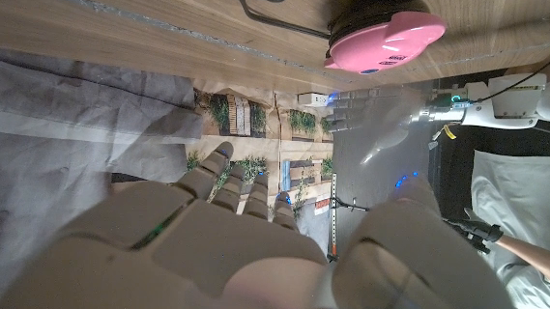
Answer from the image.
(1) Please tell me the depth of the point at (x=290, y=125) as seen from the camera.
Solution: 36.1 inches.
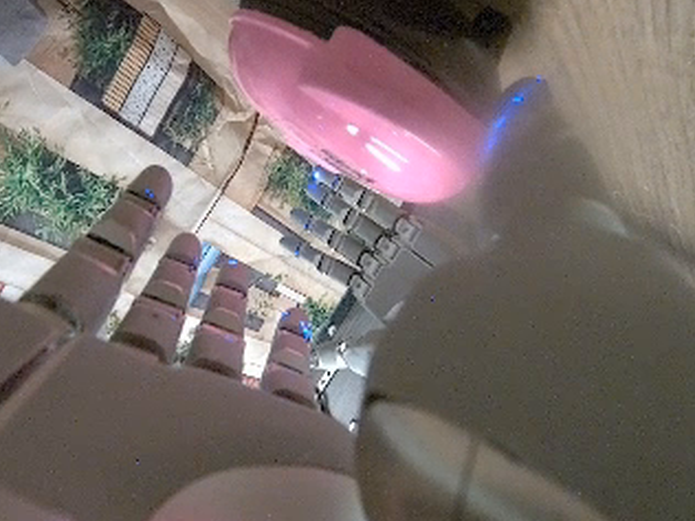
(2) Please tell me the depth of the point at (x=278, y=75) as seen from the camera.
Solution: 6.9 inches.
